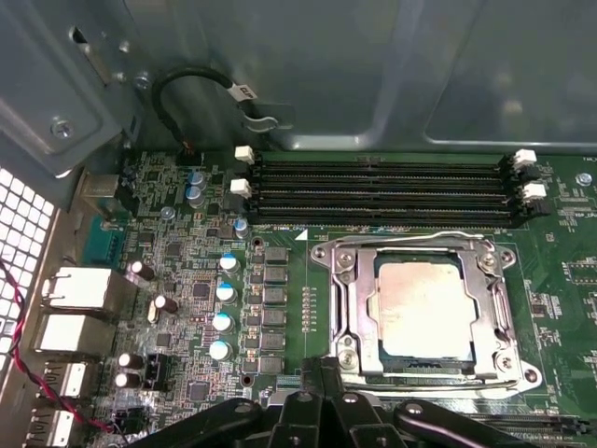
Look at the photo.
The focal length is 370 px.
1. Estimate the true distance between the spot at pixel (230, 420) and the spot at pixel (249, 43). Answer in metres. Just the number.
0.140
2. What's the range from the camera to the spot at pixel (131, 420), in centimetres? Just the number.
14.9
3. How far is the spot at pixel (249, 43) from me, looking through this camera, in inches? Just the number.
6.0
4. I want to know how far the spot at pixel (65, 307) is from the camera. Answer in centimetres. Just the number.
15.3
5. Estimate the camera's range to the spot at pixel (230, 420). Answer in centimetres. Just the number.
9.5
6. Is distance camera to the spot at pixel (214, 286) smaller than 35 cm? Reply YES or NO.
YES
